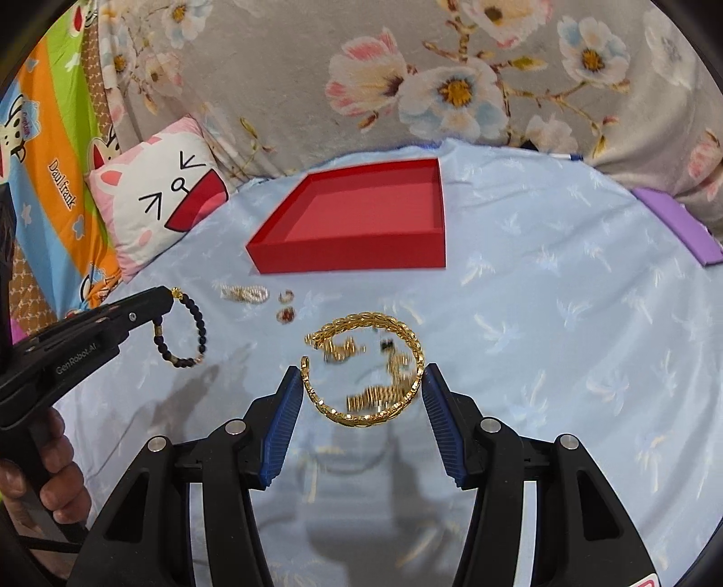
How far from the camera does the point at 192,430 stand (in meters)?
0.206

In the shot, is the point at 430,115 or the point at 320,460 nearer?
the point at 320,460

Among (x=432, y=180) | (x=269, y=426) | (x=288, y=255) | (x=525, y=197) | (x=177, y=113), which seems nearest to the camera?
(x=269, y=426)

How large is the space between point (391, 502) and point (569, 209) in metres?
0.442

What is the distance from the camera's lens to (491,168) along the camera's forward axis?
16.12 inches

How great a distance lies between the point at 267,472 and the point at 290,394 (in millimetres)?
39

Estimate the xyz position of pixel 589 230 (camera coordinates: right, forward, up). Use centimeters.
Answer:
(31.1, 28.3, 10.1)

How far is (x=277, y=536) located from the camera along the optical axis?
0.134 meters

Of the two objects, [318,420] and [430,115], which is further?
[430,115]

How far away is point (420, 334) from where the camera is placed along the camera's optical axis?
239mm

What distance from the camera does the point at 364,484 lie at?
157 mm

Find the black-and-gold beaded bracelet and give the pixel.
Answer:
(181, 330)

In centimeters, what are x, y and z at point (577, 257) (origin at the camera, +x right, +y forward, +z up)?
(25.5, 25.9, 5.6)

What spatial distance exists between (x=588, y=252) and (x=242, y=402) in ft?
1.371

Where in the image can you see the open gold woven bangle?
(362, 368)

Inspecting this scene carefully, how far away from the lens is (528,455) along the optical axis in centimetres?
6.5

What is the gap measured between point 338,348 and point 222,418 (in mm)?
126

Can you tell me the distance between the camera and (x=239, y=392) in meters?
0.231

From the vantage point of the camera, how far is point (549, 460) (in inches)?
2.40
